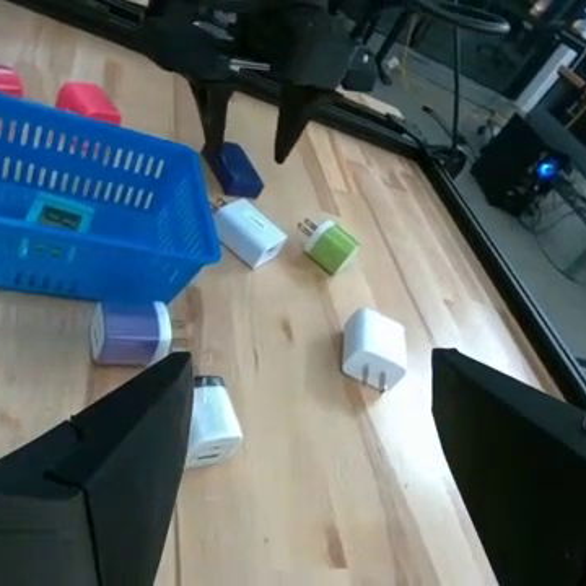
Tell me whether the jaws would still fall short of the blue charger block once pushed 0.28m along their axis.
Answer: yes
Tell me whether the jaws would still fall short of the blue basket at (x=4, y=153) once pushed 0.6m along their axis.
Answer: no
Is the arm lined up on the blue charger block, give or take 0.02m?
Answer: no
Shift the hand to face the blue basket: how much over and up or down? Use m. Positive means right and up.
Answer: [-0.176, 0.019]
